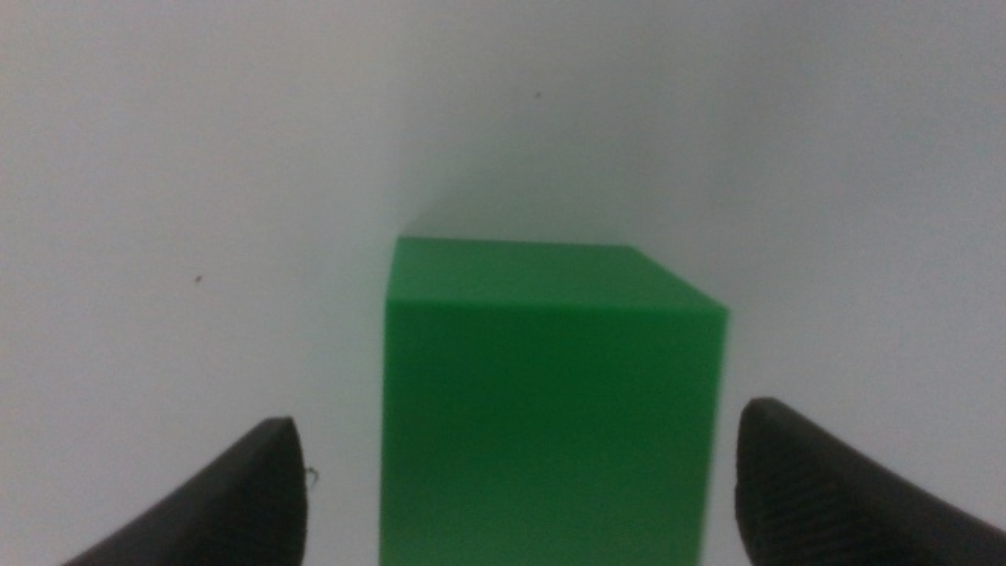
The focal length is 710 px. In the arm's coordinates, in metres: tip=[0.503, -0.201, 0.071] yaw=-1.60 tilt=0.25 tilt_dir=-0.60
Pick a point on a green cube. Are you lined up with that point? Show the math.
Green cube: pixel (550, 401)
Where the gripper would land: (533, 457)
Gap right in the picture ≈ 0.001 m
Gap up in the picture ≈ 0.014 m
Picture right, in the arm's axes = (cos(yaw), sin(yaw)) = (cos(-1.60), sin(-1.60)) = (-0.029, -1.000)
Picture up, in the arm's axes = (-sin(yaw), cos(yaw)) = (1.000, -0.029)
Move = gap right × picture right + gap up × picture up = 0.001 × (-0.029, -1.000) + 0.014 × (1.000, -0.029) = (0.014, -0.001) m
Goal = tip + move = (0.503, -0.201) + (0.014, -0.001) = (0.517, -0.202) m
Distance to move = √(0.014² + (-0.001)²) = 0.014 m
Lined up (within 0.02 m)? 0.014 < 0.02, so yes
